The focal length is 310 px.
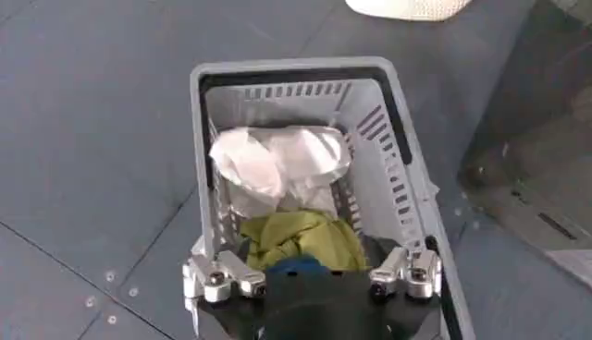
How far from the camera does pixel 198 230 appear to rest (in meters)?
0.681

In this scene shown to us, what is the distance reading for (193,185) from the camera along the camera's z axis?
715 millimetres
